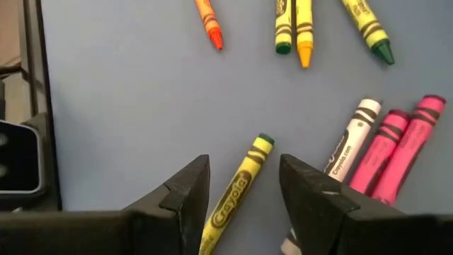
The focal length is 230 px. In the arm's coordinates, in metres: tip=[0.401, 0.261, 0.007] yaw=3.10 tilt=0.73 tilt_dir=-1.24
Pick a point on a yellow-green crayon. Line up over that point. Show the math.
Yellow-green crayon: at (235, 191)
Going straight down, the gripper lands at: (247, 165)
Error right in the image ≈ -0.005 m
Error up in the image ≈ -0.012 m
Image right, in the arm's axes = (cos(yaw), sin(yaw)) = (cos(3.10), sin(3.10)) = (-0.999, 0.042)
Image up, in the arm's axes = (-sin(yaw), cos(yaw)) = (-0.042, -0.999)
Move = error right · image right + error up · image up = -0.005 · (-0.999, 0.042) + (-0.012) · (-0.042, -0.999) = (0.005, 0.012) m
Target = tip + move = (0.401, 0.261) + (0.005, 0.012) = (0.406, 0.273) m
Distance to move = √(0.005² + 0.012²) = 0.013 m
Lined up before the move (within 0.02 m)? 0.013 < 0.02, so yes
